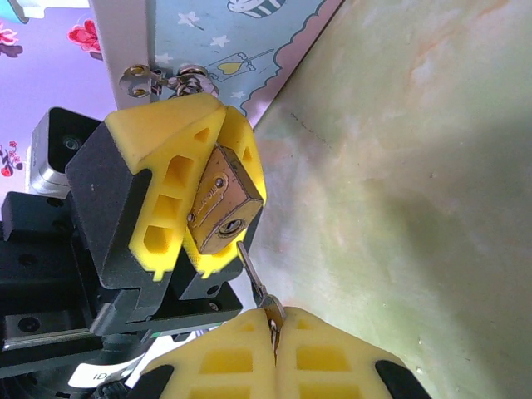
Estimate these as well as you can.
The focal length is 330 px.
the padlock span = 3.4 centimeters.
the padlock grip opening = 2.2 centimeters.
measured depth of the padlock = 10.6 centimeters.
